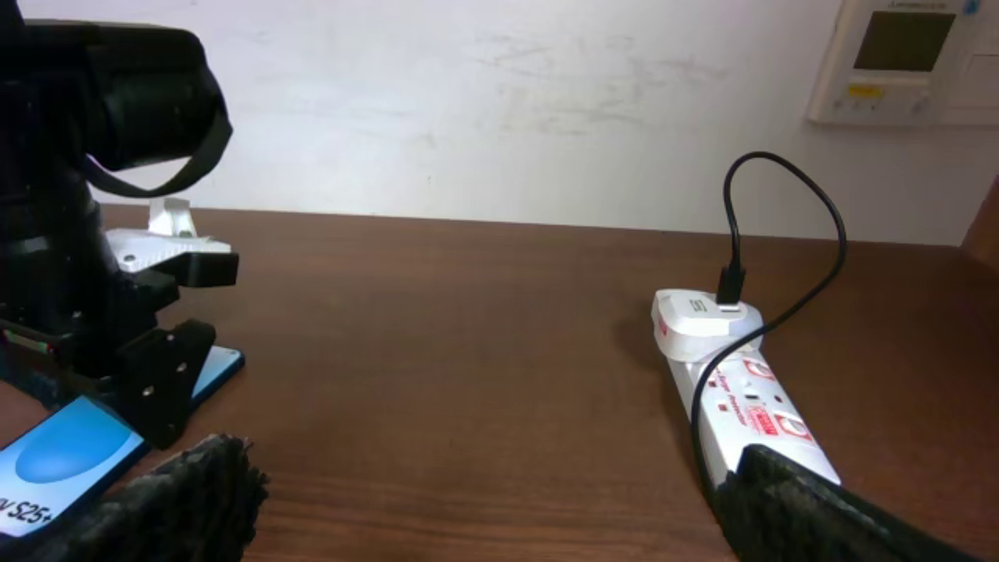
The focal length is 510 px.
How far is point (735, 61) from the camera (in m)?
0.53
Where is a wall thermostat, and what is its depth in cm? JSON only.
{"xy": [906, 55], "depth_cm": 50.8}
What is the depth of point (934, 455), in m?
0.33
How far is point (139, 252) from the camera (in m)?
0.29
